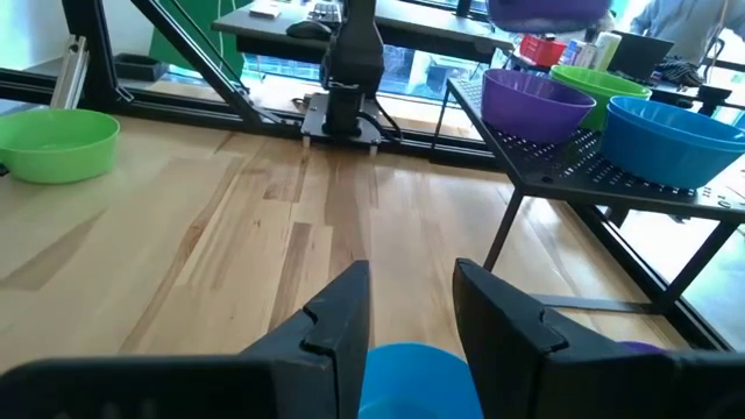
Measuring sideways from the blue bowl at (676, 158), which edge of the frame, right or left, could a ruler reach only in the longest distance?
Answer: left
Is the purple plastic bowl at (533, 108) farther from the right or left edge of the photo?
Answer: left
